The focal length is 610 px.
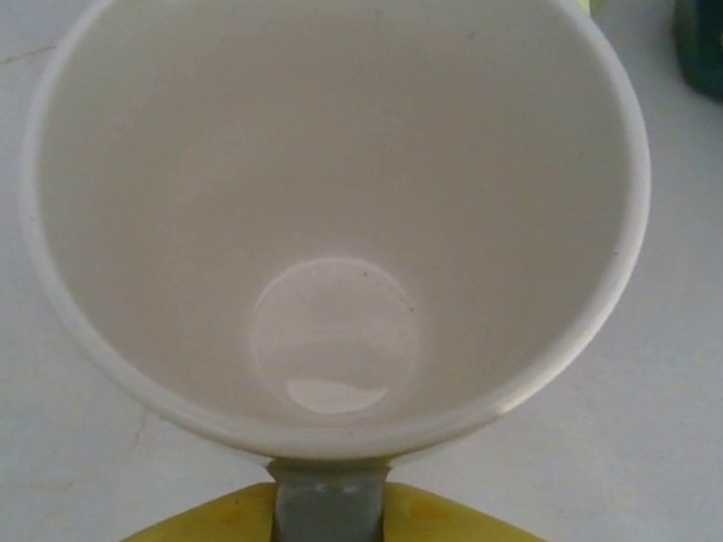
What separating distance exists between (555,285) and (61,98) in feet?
0.243

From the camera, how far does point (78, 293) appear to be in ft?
0.228

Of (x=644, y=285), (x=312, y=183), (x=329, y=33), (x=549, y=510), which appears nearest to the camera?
(x=329, y=33)

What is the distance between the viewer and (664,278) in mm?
195

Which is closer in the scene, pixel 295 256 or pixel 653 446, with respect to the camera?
pixel 295 256

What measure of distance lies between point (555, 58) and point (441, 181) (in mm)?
36

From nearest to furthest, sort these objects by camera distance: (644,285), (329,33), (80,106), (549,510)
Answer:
(80,106) → (329,33) → (549,510) → (644,285)

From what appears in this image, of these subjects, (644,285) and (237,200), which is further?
(644,285)

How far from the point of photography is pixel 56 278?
0.218ft

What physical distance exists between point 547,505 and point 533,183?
109 millimetres

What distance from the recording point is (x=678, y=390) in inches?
7.23

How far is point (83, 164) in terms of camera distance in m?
0.084

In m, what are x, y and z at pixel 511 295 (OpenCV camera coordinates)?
(0.026, 0.004, 0.108)

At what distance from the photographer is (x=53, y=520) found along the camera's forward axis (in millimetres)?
166

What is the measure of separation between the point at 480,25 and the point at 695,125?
0.485 ft

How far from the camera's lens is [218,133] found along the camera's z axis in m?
0.112

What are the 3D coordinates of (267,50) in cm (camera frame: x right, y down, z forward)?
(-1.6, -3.8, 10.6)

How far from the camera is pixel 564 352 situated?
6.8 centimetres

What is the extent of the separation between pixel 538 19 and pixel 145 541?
0.088 meters

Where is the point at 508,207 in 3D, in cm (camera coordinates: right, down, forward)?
(2.6, -1.1, 10.9)

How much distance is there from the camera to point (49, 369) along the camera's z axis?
18.0cm

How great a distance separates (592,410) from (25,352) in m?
0.172

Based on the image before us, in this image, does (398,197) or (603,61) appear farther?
(398,197)
